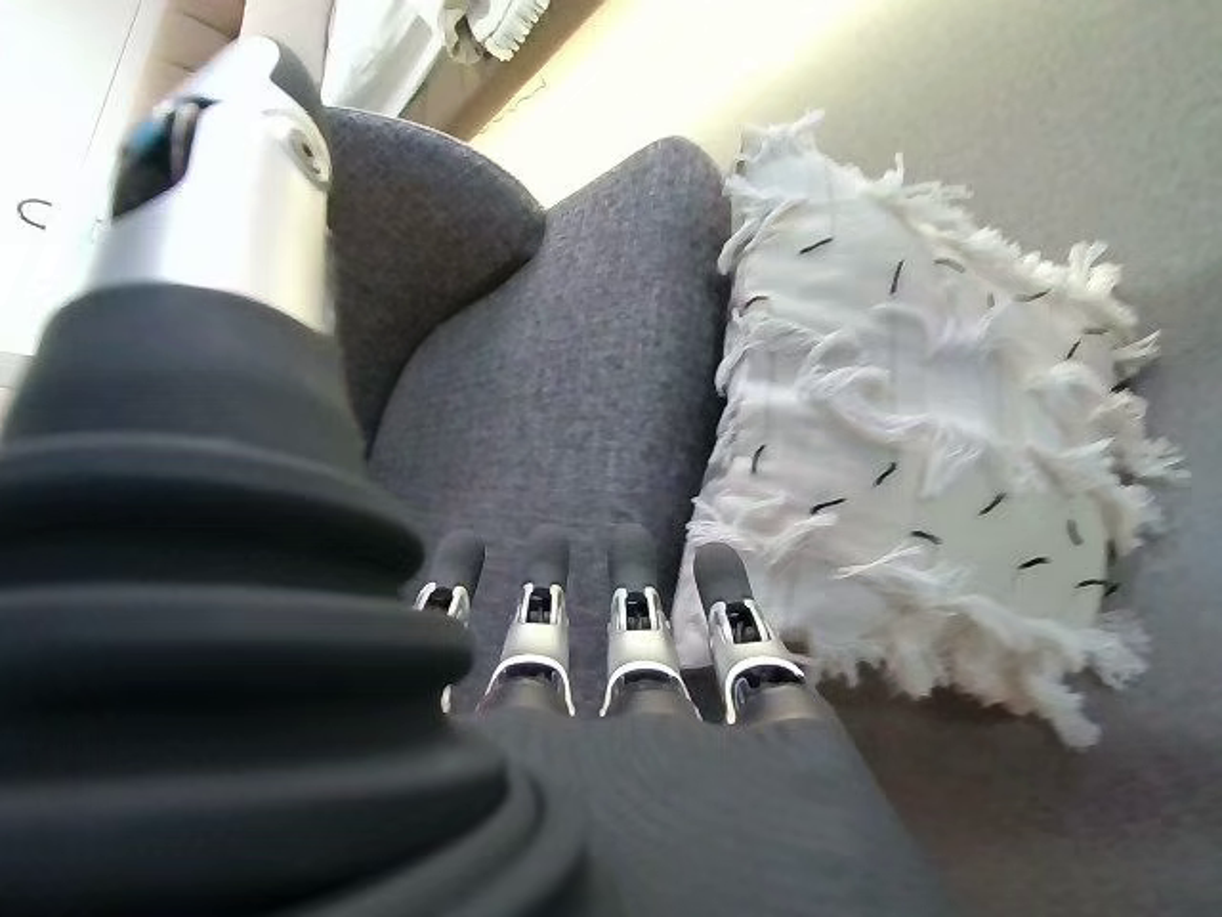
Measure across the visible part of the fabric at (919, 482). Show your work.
Actual size ≈ 35.7 cm
Opposite edges: (869, 663), (989, 229)
Size in the image = √((989 - 869)² + (663 - 229)²) = 450 px
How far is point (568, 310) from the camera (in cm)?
56.1
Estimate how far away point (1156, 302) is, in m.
0.552
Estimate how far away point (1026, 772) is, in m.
0.544
